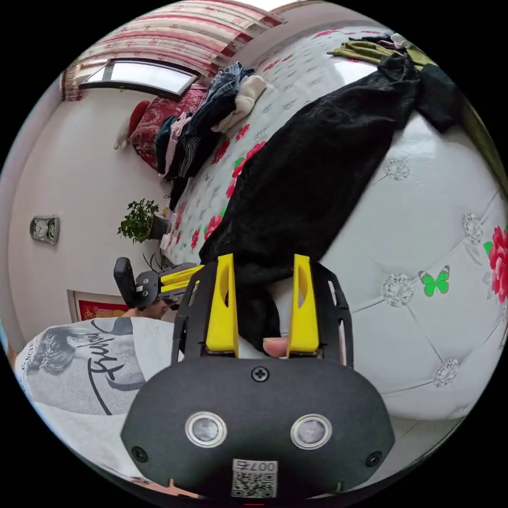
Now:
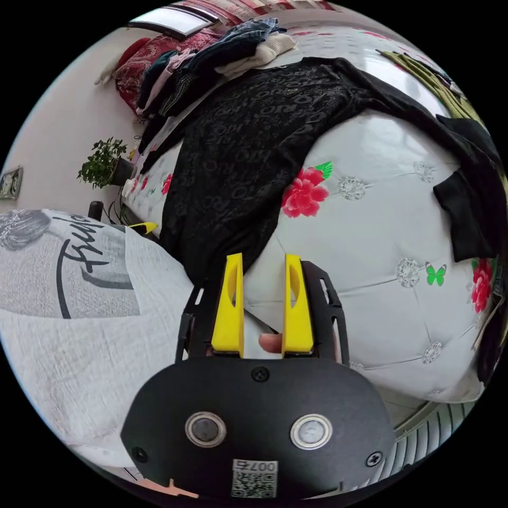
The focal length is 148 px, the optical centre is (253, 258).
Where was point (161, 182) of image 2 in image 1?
[190, 238]
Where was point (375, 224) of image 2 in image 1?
[352, 248]
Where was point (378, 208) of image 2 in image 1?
[353, 231]
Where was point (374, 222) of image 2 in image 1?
[351, 246]
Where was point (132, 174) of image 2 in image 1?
[167, 230]
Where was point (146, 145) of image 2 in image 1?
[176, 203]
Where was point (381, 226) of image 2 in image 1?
[359, 248]
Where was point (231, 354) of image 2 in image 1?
on the gripper
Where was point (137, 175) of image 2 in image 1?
[172, 230]
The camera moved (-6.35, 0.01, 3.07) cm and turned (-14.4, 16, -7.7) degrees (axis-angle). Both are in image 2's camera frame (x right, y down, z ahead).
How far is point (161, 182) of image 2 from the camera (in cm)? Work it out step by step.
In image 1: (190, 238)
Lens distortion: too large to triangulate
Depth: about 40.9 cm
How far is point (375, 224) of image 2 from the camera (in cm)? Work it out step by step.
In image 1: (352, 248)
Lens distortion: too large to triangulate
Depth: about 12.5 cm
